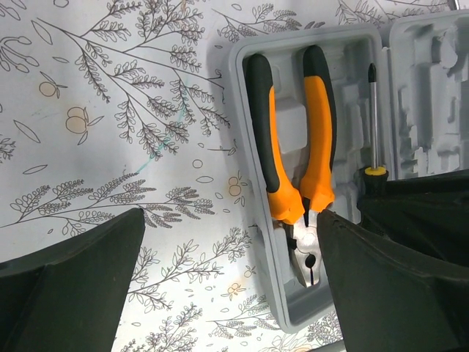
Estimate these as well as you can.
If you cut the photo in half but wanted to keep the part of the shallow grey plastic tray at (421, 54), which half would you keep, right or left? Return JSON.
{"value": "right"}

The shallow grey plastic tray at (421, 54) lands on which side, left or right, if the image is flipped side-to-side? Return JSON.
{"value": "left"}

